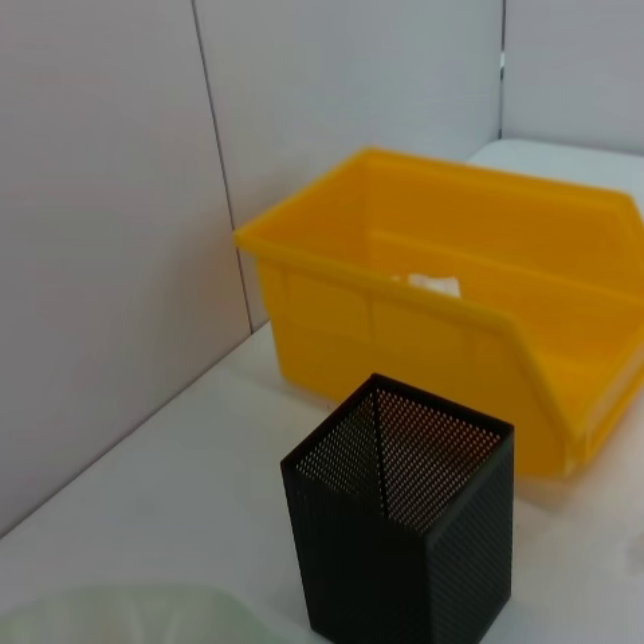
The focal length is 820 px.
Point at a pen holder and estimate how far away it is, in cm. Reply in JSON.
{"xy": [399, 489], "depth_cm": 40.5}
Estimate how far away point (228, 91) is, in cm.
51.6
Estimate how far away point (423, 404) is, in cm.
36.5
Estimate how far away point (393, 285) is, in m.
0.418
